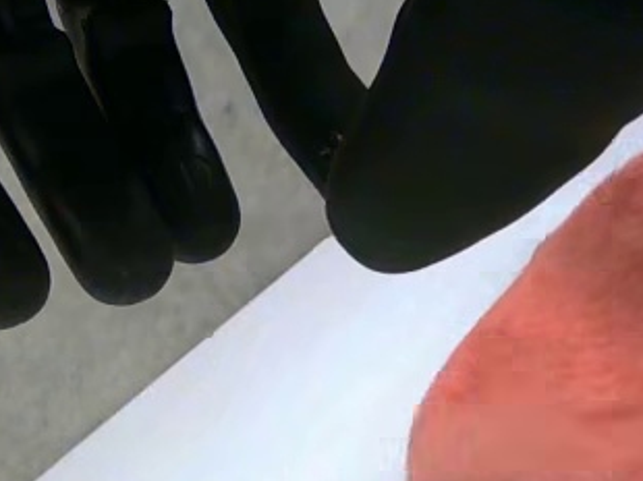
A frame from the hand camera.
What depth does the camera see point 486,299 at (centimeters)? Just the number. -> 48.5
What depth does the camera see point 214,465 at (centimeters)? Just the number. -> 49.4
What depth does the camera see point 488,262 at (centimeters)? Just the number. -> 52.6
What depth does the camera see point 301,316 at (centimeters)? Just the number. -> 63.6
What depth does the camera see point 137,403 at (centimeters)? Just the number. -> 67.8
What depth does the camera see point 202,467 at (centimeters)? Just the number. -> 50.3
